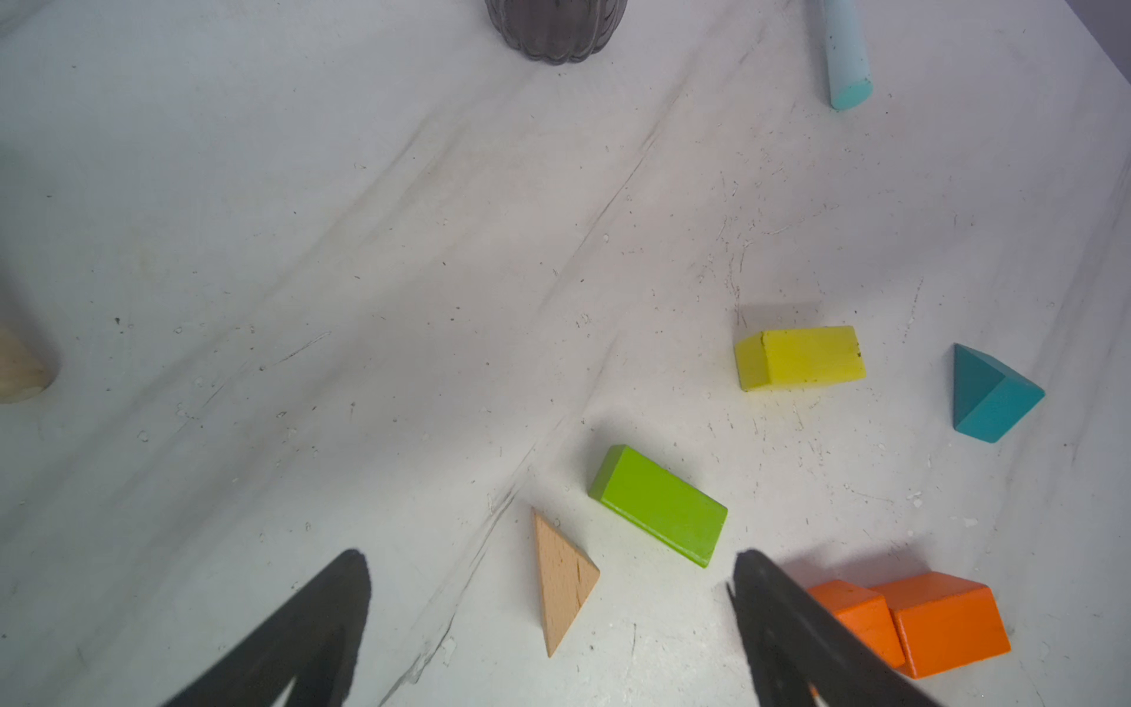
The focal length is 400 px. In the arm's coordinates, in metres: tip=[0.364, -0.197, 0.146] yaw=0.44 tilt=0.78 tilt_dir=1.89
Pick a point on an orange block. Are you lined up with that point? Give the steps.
Orange block: pixel (944, 610)
Where the gripper would land, going straight down: (532, 527)
Gap right in the picture ≈ 0.212 m
Gap up in the picture ≈ -0.040 m
Picture right, in the arm's axes = (cos(yaw), sin(yaw)) = (cos(0.44), sin(0.44)) = (0.905, 0.426)
Picture up, in the arm's axes = (-sin(yaw), cos(yaw)) = (-0.426, 0.905)
Move = gap right × picture right + gap up × picture up = 0.212 × (0.905, 0.426) + (-0.040) × (-0.426, 0.905) = (0.209, 0.054) m
Goal = tip + move = (0.364, -0.197) + (0.209, 0.054) = (0.573, -0.143) m
Length of the move = √(0.209² + 0.054²) = 0.216 m
Lined up (within 0.02 m)? 0.216 ≥ 0.02, so no
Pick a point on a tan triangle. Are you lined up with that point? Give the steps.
Tan triangle: pixel (567, 572)
Where the gripper would land, going straight down: (532, 527)
Gap right in the picture ≈ 0.017 m
Gap up in the picture ≈ -0.018 m
Picture right, in the arm's axes = (cos(yaw), sin(yaw)) = (cos(0.44), sin(0.44)) = (0.905, 0.426)
Picture up, in the arm's axes = (-sin(yaw), cos(yaw)) = (-0.426, 0.905)
Move = gap right × picture right + gap up × picture up = 0.017 × (0.905, 0.426) + (-0.018) × (-0.426, 0.905) = (0.023, -0.009) m
Goal = tip + move = (0.364, -0.197) + (0.023, -0.009) = (0.387, -0.206) m
Length of the move = √(0.023² + (-0.009)²) = 0.025 m
Lined up (within 0.02 m)? 0.025 ≥ 0.02, so no
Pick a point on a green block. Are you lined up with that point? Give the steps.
Green block: pixel (634, 487)
Where the gripper would land, going straight down: (532, 527)
Gap right in the picture ≈ 0.050 m
Gap up in the picture ≈ 0.017 m
Picture right, in the arm's axes = (cos(yaw), sin(yaw)) = (cos(0.44), sin(0.44)) = (0.905, 0.426)
Picture up, in the arm's axes = (-sin(yaw), cos(yaw)) = (-0.426, 0.905)
Move = gap right × picture right + gap up × picture up = 0.050 × (0.905, 0.426) + 0.017 × (-0.426, 0.905) = (0.038, 0.037) m
Goal = tip + move = (0.364, -0.197) + (0.038, 0.037) = (0.402, -0.160) m
Length of the move = √(0.038² + 0.037²) = 0.053 m
Lined up (within 0.02 m)? 0.053 ≥ 0.02, so no
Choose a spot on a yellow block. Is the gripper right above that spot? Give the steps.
Yellow block: pixel (791, 357)
Where the gripper would land, going straight down: (532, 527)
Gap right in the picture ≈ 0.146 m
Gap up in the picture ≈ 0.082 m
Picture right, in the arm's axes = (cos(yaw), sin(yaw)) = (cos(0.44), sin(0.44)) = (0.905, 0.426)
Picture up, in the arm's axes = (-sin(yaw), cos(yaw)) = (-0.426, 0.905)
Move = gap right × picture right + gap up × picture up = 0.146 × (0.905, 0.426) + 0.082 × (-0.426, 0.905) = (0.097, 0.136) m
Goal = tip + move = (0.364, -0.197) + (0.097, 0.136) = (0.461, -0.061) m
Length of the move = √(0.097² + 0.136²) = 0.167 m
Lined up (within 0.02 m)? 0.167 ≥ 0.02, so no
